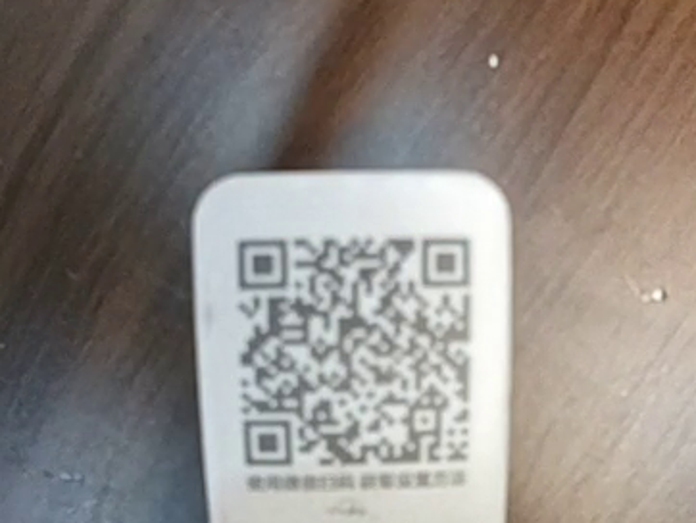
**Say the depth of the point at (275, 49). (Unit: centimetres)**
Roughly 9.0 centimetres from the viewpoint.

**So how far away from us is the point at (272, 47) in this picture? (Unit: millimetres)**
90 millimetres or so.

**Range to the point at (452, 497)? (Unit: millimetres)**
Roughly 69 millimetres.

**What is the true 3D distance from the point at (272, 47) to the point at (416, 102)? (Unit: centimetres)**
About 2.2 centimetres.

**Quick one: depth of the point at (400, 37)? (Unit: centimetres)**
It's roughly 9.0 centimetres from the lens.

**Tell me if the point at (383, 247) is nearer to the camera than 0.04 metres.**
No.

